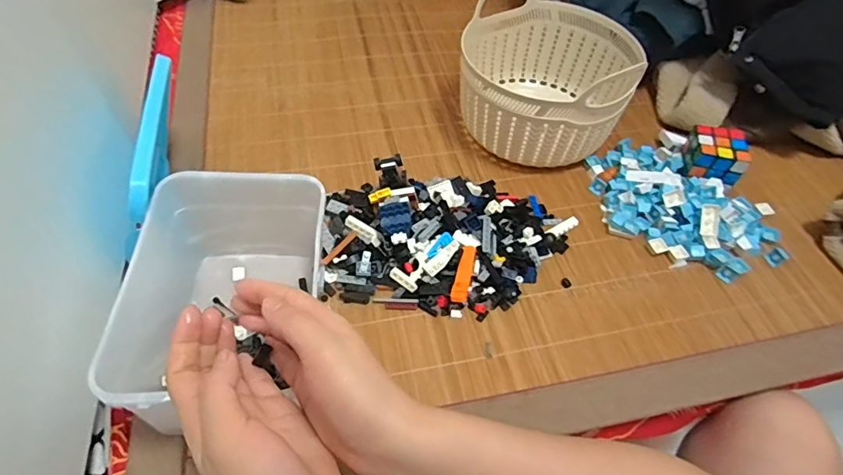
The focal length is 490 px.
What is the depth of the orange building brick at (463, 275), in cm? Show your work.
Opposite edges: (471, 246), (456, 303)
Physical size ≈ 6.2 cm
Size in the image = √((471 − 456)² + (303 − 246)²) = 59 px
Distance = focal length × physical size / size in the image = 490 × 6.2 / 59 = 51.5 cm
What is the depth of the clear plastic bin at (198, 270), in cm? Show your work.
Opposite edges: (258, 172), (163, 433)
Physical size ≈ 24.7 cm
Size in the image = √((258 − 163)² + (433 − 172)²) = 278 px
Distance = focal length × physical size / size in the image = 490 × 24.7 / 278 = 43.5 cm
